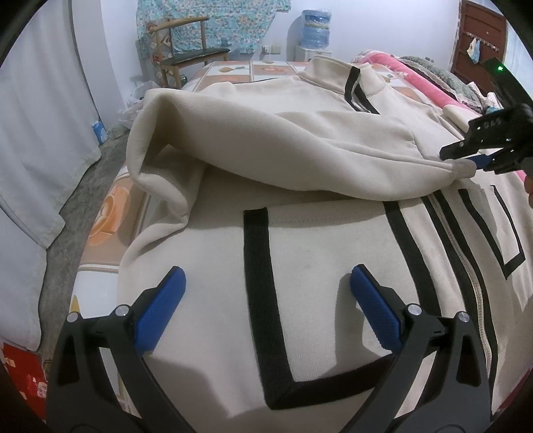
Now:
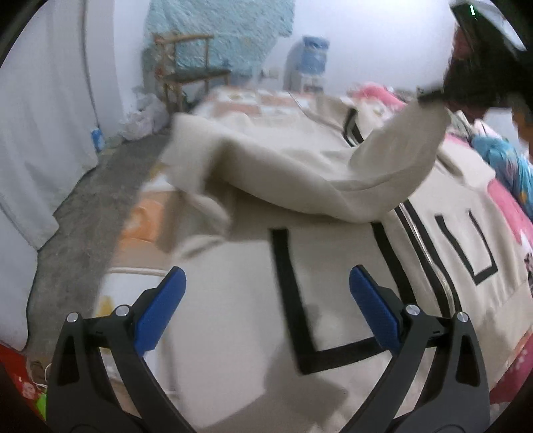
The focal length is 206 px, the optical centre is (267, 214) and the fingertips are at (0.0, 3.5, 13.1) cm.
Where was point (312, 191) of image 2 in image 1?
[298, 155]
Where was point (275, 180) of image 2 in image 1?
[241, 145]
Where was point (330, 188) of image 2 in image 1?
[326, 151]
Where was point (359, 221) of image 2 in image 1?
[368, 197]
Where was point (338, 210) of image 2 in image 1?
[338, 180]
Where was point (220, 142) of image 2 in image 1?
[156, 101]
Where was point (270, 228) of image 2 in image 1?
[245, 211]
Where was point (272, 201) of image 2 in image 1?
[245, 174]
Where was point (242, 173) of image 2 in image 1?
[196, 138]
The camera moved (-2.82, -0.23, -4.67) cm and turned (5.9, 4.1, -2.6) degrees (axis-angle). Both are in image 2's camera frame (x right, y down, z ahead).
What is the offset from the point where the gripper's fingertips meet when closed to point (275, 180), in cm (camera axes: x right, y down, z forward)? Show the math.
In image 1: (241, 145)
Lens distortion: small
Corrected for the turn = (241, 145) rotated by (-5.9, -4.1, 2.6) degrees = (229, 166)
Parallax in x = 229 - 275 = -46 px
Pixels from centre = 229 - 267 = -38 px
Depth = (focal length * move right - pixels from centre * move ahead) / parallax = (206 * (-2.82) - (-38) * (-4.67)) / (-46) = (-580.92 - 177.46) / (-46) = -758.38 / (-46) = 16.5 cm
Right of the camera = (x - centre x) * depth / focal length = (275 - 267) * 16.5 / 206 = 0.6 cm
Down from the camera = (y - centre y) * depth / focal length = (180 - 214) * 16.5 / 206 = -2.7 cm
Offset = (right, down, depth) - fingertips = (0.6, -2.7, 16.5) - (0.0, 3.5, 13.1) = (0.6, -6.2, 3.4) cm
Would closing now pinch that exact spot? no
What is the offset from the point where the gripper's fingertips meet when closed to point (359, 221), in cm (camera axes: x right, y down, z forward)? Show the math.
In image 1: (368, 197)
Lens distortion: too large to triangulate
Estimated depth ≈ 18.2 cm
Right of the camera ≈ 8.8 cm
Down from the camera ≈ 0.7 cm
Offset = (right, down, depth) - fingertips = (8.8, 0.7, 18.2) - (0.0, 3.5, 13.1) = (8.8, -2.8, 5.1) cm
Would closing now pinch that exact spot? no
